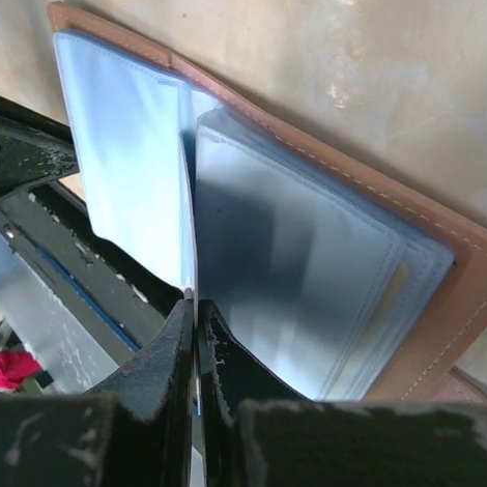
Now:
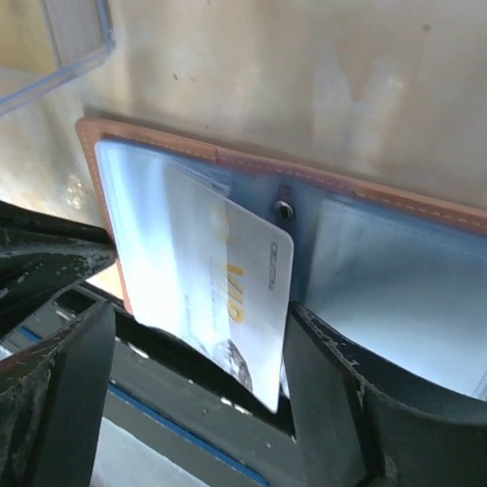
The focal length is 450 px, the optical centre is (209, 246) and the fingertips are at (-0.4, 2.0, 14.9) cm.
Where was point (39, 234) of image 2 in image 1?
out of view
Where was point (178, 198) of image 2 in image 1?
[133, 110]
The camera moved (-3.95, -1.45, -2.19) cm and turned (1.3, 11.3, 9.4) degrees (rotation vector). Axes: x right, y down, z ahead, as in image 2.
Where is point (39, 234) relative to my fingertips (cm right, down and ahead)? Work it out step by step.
Match in image 1: out of view, so can't triangulate
Depth ≈ 16.6 cm
Right of the camera = (x - centre x) × depth / focal length = (39 - 209) × 16.6 / 450 = -6.3 cm
Down from the camera = (y - centre y) × depth / focal length = (234 - 246) × 16.6 / 450 = -0.4 cm
Offset = (right, down, depth) - fingertips = (-6.3, -0.4, 16.6) - (-0.4, 2.0, 14.9) = (-5.9, -2.4, 1.7) cm
Between the fingers? no
